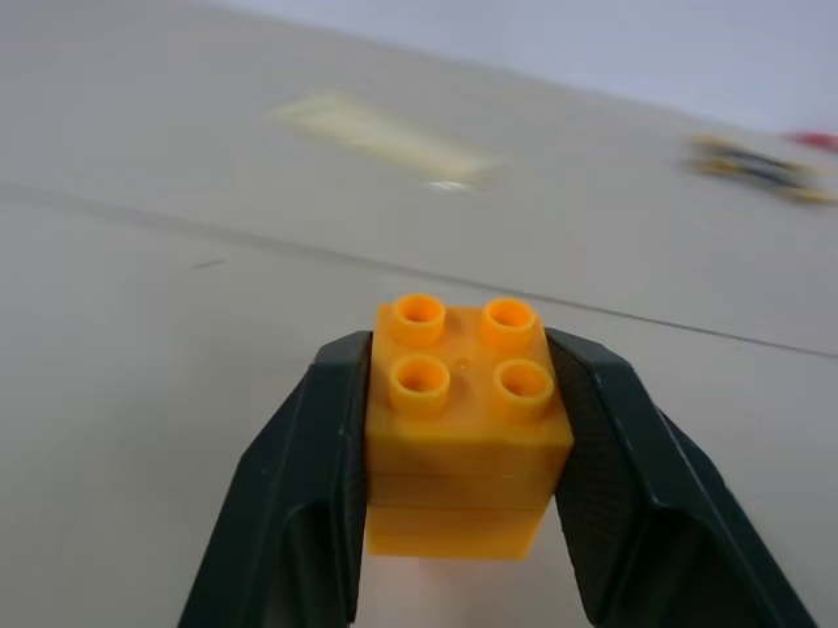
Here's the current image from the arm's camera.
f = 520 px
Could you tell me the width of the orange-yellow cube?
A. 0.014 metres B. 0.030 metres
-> B
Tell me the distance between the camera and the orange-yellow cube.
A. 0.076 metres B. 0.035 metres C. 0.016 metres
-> A
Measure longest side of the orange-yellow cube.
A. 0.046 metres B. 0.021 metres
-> A
